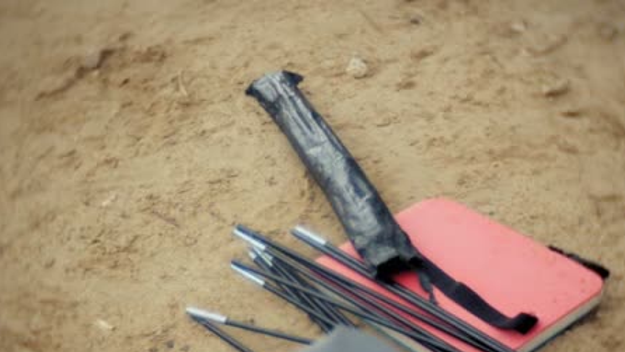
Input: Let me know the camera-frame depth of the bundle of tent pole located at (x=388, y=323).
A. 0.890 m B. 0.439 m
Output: A
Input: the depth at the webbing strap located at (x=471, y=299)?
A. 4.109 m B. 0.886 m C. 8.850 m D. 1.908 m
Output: B
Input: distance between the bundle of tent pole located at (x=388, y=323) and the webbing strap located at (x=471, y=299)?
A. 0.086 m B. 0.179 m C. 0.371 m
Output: A
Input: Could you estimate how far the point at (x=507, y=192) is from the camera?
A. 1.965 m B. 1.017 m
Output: B
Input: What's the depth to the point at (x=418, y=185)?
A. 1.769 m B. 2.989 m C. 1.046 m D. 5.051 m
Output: C
